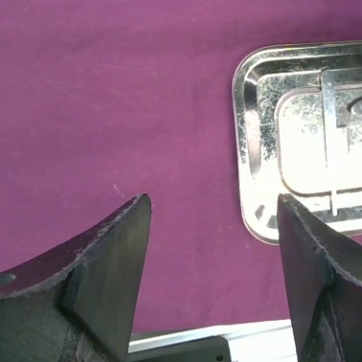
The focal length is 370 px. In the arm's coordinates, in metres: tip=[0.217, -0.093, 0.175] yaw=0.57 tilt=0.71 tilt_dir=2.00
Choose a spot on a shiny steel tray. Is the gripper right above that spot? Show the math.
Shiny steel tray: at (252, 151)
Where the gripper would land: (198, 137)
Gap right in the picture ≈ 0.045 m
Gap up in the picture ≈ -0.012 m
Picture right, in the arm's axes = (cos(yaw), sin(yaw)) = (cos(0.57), sin(0.57)) = (0.842, 0.540)
Picture up, in the arm's axes = (-sin(yaw), cos(yaw)) = (-0.540, 0.842)
Move = gap right * picture right + gap up * picture up = 0.045 * (0.842, 0.540) + (-0.012) * (-0.540, 0.842) = (0.044, 0.014) m
New position = tip + move = (0.217, -0.093) + (0.044, 0.014) = (0.261, -0.079) m
Distance to move = sqrt(0.044^2 + 0.014^2) = 0.046 m
Lined up (within 0.02 m)? 0.046 >= 0.02, so no
